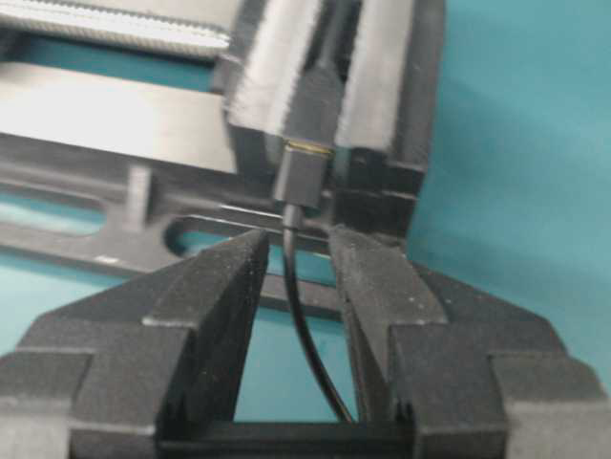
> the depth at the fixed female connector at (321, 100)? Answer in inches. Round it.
It's roughly 8 in from the lens.
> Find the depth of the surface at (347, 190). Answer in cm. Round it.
It's about 21 cm away.
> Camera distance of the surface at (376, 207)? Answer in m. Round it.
That's 0.21 m.
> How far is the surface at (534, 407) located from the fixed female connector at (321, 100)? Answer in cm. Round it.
Estimated: 14 cm.
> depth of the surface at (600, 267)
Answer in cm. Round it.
Around 23 cm.
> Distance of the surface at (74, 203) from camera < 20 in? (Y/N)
Y
